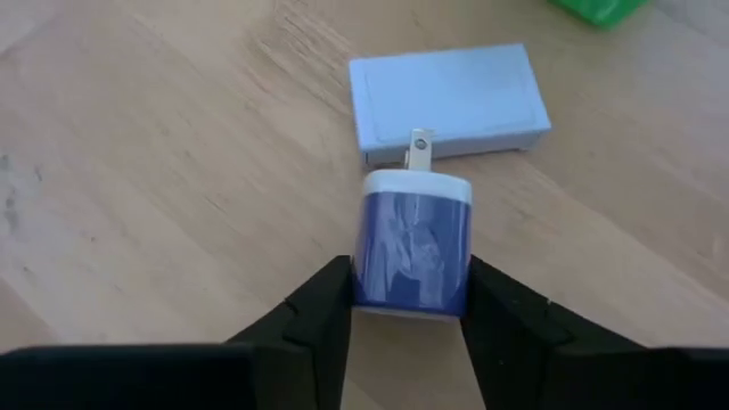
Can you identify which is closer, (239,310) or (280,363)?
(280,363)

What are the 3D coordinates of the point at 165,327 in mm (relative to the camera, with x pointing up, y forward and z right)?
(-36, 110, -61)

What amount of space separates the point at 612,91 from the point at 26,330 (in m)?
0.212

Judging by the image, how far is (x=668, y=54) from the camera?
0.145m

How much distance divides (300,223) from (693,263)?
129 mm

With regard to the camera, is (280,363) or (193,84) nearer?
(280,363)

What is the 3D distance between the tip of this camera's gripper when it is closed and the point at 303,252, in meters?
0.032

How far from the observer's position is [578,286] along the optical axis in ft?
0.384

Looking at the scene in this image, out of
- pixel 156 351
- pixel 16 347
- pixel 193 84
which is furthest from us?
pixel 193 84

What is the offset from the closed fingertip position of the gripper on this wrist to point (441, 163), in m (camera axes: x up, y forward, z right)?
(0.034, 0.019, 0.015)

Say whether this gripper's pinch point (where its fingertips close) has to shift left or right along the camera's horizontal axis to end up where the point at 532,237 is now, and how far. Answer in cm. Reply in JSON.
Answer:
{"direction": "right", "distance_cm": 4.4}

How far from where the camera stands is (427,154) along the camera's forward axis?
0.105 metres

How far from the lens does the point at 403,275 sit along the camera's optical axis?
88 mm

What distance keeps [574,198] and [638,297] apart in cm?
3.6

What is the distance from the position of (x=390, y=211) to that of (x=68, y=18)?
152mm

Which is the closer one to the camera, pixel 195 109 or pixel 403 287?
pixel 403 287

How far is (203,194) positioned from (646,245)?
148mm

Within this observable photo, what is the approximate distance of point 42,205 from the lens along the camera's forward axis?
121 millimetres

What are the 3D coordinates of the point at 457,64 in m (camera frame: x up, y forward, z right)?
(0.047, 0.121, 0.029)

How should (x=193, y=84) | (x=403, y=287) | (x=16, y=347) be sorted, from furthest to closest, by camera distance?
(x=193, y=84)
(x=16, y=347)
(x=403, y=287)

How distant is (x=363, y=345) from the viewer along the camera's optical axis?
0.362ft

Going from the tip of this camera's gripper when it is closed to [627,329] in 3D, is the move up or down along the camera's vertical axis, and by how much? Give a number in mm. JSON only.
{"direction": "down", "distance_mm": 19}

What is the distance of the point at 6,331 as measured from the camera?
0.109m

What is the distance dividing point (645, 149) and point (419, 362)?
0.110 m

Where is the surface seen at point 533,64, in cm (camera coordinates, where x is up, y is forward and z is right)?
(5.5, 14.2, 6.4)

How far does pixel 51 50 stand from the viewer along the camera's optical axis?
13.9 centimetres

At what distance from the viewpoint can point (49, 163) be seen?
0.410ft
